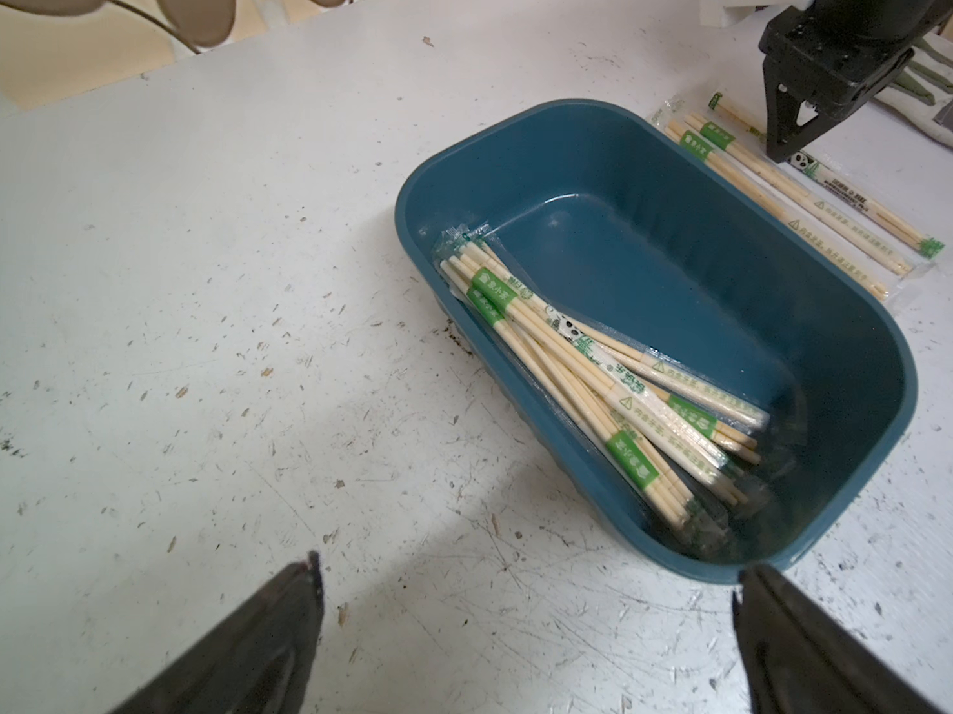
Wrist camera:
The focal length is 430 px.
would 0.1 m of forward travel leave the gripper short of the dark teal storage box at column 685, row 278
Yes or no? yes
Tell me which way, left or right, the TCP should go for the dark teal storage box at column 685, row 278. right
